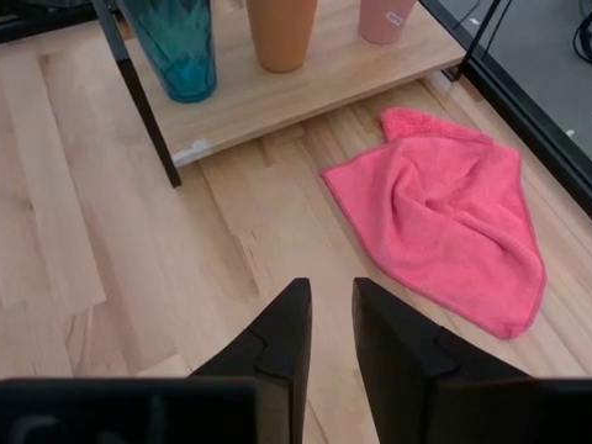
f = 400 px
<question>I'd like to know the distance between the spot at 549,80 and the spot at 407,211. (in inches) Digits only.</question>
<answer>72.2</answer>
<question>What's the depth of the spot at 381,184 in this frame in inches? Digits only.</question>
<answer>17.8</answer>
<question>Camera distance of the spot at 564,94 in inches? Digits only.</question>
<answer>69.7</answer>
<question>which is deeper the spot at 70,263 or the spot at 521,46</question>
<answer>spot at 521,46</answer>
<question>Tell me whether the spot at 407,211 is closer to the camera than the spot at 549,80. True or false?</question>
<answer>True</answer>
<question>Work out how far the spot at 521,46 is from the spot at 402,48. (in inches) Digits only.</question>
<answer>70.5</answer>
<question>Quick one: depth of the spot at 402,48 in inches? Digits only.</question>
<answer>20.4</answer>
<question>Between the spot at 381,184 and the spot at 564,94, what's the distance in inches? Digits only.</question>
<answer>70.9</answer>
